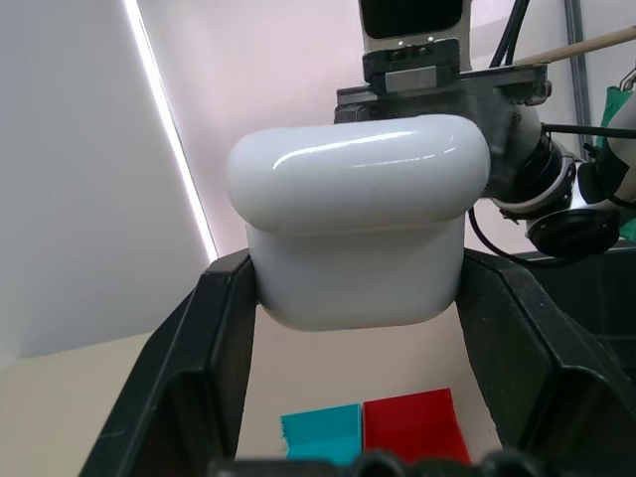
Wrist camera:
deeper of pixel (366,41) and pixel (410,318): Pixel (366,41)
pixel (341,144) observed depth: 7 cm
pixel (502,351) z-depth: 7 cm
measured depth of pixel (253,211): 8 cm
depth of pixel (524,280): 7 cm
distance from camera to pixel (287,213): 8 cm
